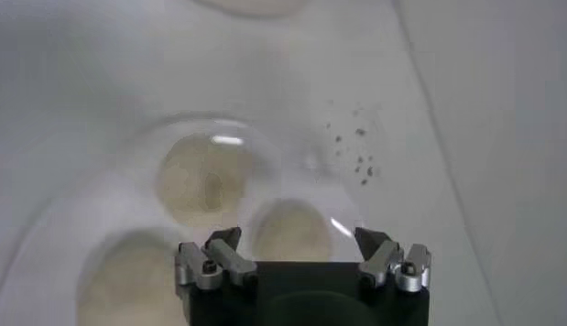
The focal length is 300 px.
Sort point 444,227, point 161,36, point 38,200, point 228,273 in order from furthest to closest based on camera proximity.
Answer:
point 444,227, point 161,36, point 38,200, point 228,273

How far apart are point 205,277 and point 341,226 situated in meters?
0.213

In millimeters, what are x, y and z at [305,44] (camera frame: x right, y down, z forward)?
(26, -140, 354)

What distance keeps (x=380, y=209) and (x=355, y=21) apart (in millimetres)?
239

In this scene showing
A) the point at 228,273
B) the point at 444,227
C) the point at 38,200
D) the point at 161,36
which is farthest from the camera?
the point at 444,227

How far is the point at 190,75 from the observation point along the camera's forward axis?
11.97 inches

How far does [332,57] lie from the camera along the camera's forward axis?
0.362m

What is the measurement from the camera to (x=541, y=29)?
1.306 feet

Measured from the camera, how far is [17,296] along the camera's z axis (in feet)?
0.757

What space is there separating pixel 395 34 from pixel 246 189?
292 millimetres

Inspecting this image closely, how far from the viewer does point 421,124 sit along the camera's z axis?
388 millimetres

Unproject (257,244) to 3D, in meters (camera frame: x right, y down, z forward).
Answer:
(-0.025, 0.079, 0.294)

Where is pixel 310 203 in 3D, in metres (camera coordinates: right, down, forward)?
(0.029, 0.043, 0.320)

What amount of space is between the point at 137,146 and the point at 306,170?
16.8 centimetres

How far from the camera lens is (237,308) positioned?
0.433 ft

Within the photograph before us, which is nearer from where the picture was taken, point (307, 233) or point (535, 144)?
point (307, 233)

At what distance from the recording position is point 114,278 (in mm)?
250

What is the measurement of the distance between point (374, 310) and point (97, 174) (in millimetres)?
246

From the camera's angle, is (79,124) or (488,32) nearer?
(79,124)

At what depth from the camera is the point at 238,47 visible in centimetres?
32.7

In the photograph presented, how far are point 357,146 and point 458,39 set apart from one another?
251mm

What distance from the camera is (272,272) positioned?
0.519 feet

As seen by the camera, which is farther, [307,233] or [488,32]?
[488,32]
